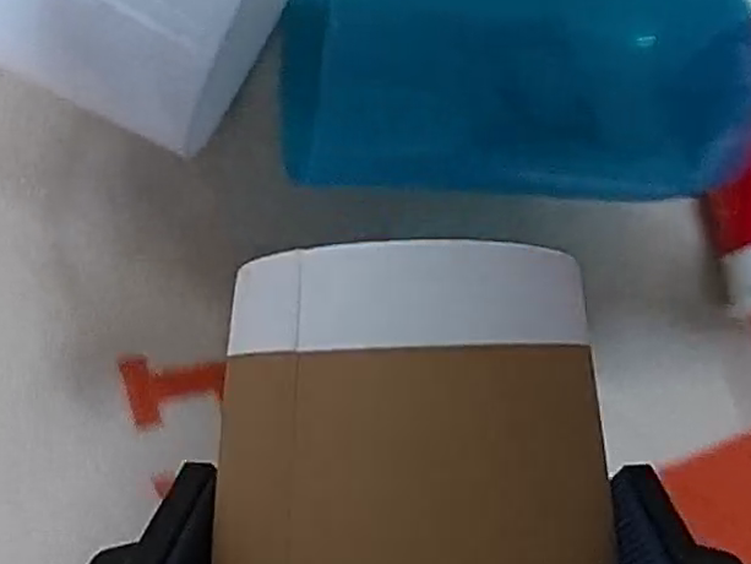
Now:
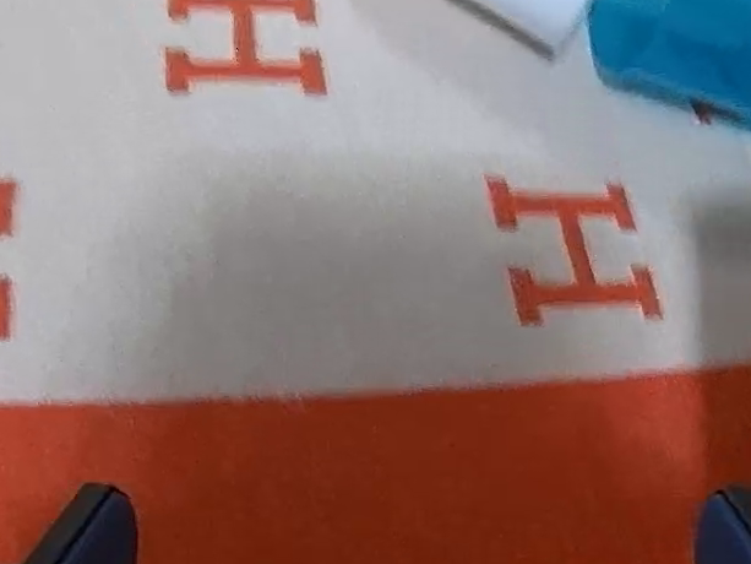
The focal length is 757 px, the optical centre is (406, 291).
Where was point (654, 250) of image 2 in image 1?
hidden
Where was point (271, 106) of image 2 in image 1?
out of view
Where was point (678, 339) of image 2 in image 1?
hidden
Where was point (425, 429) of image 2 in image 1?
out of view
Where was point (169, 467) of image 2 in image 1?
out of view
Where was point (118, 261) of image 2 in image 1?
out of view
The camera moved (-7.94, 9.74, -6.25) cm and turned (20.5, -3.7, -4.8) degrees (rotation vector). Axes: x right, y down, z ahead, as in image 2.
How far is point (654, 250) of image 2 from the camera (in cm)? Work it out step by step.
In image 1: hidden, so can't triangulate
Depth by eye ≈ 21.6 cm
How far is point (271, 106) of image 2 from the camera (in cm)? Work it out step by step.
In image 1: out of view, so can't triangulate
Depth by eye ≈ 20.3 cm
